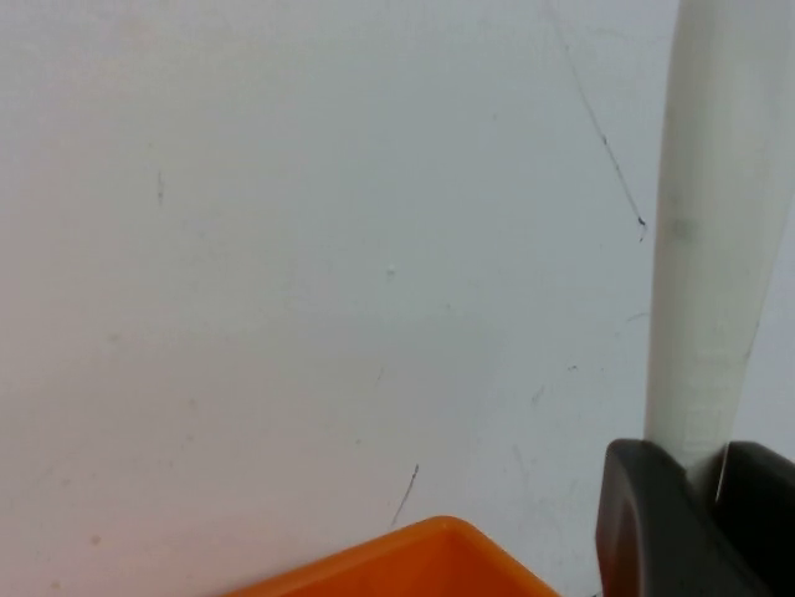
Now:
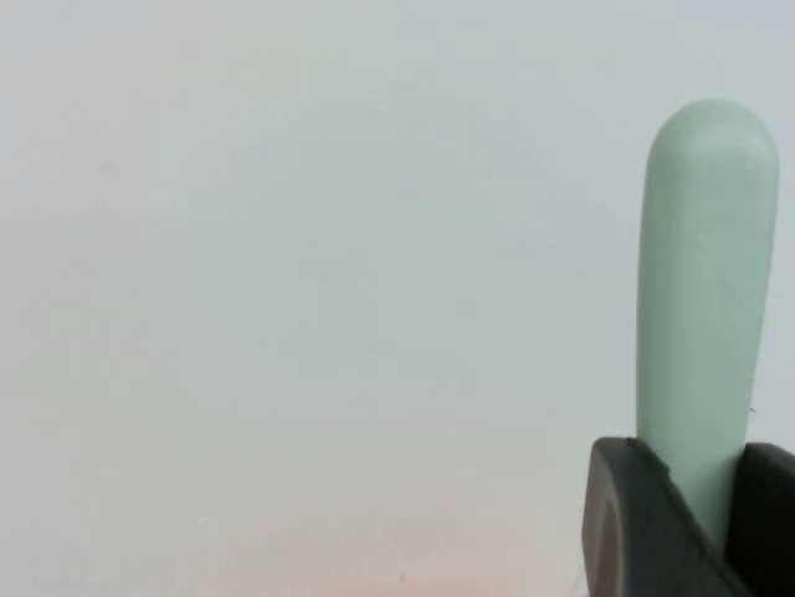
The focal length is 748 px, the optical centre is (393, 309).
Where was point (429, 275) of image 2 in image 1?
out of view
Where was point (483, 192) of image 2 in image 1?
out of view
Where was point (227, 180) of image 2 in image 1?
out of view
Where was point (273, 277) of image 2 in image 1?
out of view
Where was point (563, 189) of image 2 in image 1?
out of view
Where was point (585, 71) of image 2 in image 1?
out of view
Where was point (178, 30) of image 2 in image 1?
out of view
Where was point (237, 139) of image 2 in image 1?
out of view
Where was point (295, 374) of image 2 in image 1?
out of view
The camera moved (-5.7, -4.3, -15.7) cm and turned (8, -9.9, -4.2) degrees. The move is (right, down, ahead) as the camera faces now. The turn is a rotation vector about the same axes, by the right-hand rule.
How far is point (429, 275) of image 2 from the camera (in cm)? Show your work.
Match in image 1: out of view, so can't triangulate
Depth ~ 33.8 cm
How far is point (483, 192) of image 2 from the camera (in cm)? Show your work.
Match in image 1: out of view, so can't triangulate
Depth ~ 33.7 cm
